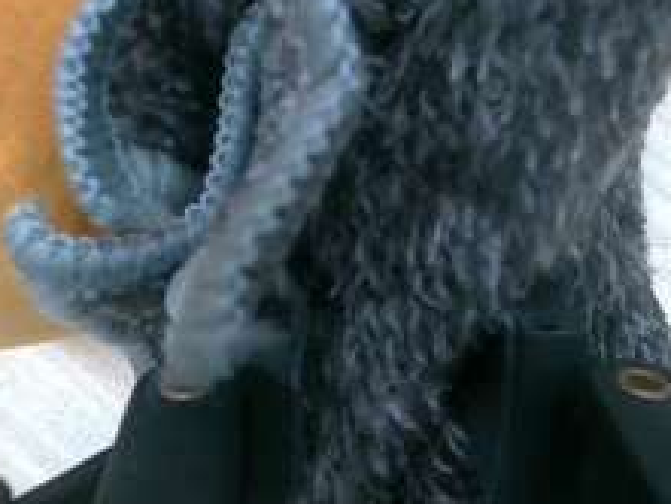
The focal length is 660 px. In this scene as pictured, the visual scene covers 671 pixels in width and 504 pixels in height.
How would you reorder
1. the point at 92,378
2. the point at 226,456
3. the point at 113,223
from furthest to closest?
1. the point at 92,378
2. the point at 113,223
3. the point at 226,456

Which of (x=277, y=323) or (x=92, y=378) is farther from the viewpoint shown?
(x=92, y=378)

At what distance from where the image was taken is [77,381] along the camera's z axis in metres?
0.127

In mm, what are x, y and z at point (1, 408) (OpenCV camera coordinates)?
(-64, 30, 126)

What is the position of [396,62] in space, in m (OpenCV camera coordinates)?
(0.007, -0.021, 0.074)

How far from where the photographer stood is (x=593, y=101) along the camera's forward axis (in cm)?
7.3

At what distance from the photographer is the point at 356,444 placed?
83 mm

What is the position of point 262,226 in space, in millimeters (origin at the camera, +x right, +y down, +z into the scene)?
(-8, -3, 74)

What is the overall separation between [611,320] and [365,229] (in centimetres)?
4.1

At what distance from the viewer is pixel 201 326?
0.072m

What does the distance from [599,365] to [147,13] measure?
7.0 centimetres

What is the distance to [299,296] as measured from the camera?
0.266 ft

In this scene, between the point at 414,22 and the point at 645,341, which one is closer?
the point at 414,22

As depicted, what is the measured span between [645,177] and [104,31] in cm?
10.8

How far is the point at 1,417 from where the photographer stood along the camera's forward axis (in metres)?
0.125

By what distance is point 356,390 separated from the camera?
3.22 inches

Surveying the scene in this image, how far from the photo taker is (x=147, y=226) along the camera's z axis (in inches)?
3.41

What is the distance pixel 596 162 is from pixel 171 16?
0.183ft

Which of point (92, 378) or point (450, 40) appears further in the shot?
point (92, 378)

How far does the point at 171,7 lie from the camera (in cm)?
8.4

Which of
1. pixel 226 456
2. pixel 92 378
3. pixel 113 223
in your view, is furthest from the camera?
pixel 92 378
